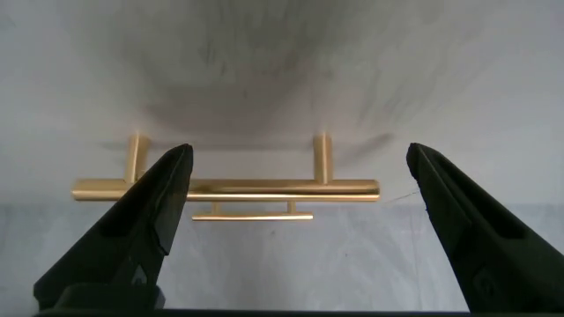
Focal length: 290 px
Question: Estimate depth: the point at (330,291). (Unit: millimetres) Roughly is fine.
Answer: about 534 millimetres

Question: What's the range from the camera to the point at (250,235)? (Unit: millimetres) Roughly is fine.
Answer: about 555 millimetres

Question: If I'm looking through this camera, how far away is the point at (345,296)? (Unit: millimetres) Roughly is fine.
Answer: about 533 millimetres

